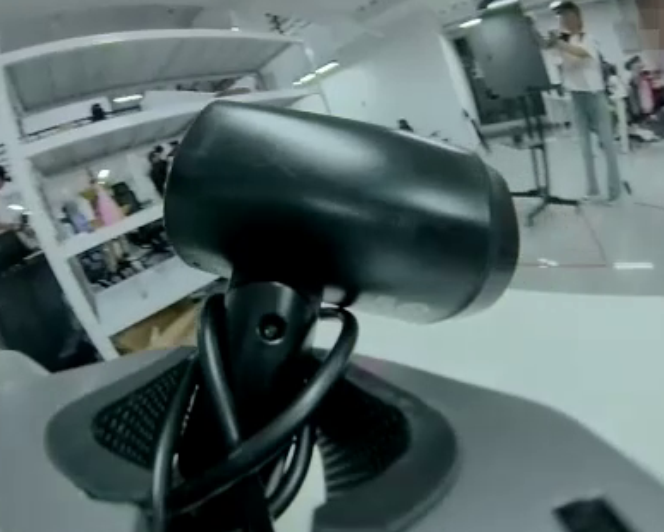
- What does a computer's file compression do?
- It makes files take up less storage space by encoding their data more efficiently.
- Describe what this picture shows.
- A dark hair dryer with its cord bundled around the handle is seen up close in a bright room, with white shelves on the left and a person standing by a dark panel on a stand in the background.
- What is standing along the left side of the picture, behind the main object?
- A white shelving unit
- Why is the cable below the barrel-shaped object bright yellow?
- The cable isn't yellow; it's black.
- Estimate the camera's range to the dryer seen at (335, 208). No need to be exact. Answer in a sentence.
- It's roughly 0.09 m from the lens.
